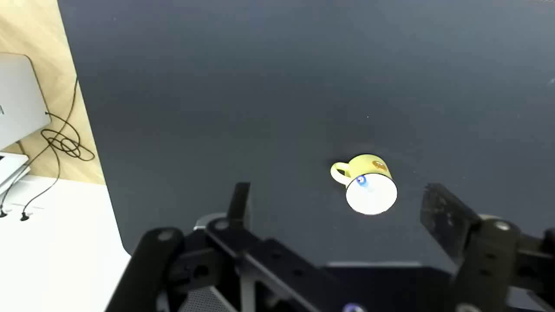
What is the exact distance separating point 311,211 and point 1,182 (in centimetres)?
176.2

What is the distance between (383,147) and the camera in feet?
2.08

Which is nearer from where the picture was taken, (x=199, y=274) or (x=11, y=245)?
(x=199, y=274)

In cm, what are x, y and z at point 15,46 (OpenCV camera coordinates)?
(-126.5, -53.4, 152.9)

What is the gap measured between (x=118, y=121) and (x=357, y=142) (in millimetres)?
495

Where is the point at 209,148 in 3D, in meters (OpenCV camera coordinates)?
(-0.149, -0.020, 0.677)

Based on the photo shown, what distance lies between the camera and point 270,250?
93mm

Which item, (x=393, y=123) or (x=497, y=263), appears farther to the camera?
(x=393, y=123)

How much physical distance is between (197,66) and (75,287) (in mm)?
1246

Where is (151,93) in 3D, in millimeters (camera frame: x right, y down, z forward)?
(-250, -127, 626)

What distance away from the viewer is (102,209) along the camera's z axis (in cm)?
169.8

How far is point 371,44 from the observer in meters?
0.54

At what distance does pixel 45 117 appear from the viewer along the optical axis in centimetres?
167.5

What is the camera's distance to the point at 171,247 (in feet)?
0.33

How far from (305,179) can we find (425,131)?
0.844ft

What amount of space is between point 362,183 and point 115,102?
0.51m

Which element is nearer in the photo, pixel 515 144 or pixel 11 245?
pixel 515 144

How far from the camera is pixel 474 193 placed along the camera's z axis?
0.67 metres

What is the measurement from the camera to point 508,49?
523mm

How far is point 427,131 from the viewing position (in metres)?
0.61

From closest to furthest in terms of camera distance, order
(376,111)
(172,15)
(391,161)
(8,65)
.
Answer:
(172,15)
(376,111)
(391,161)
(8,65)

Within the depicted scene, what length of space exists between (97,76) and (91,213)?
1301 millimetres

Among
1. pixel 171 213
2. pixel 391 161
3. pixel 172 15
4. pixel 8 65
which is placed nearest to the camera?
pixel 172 15
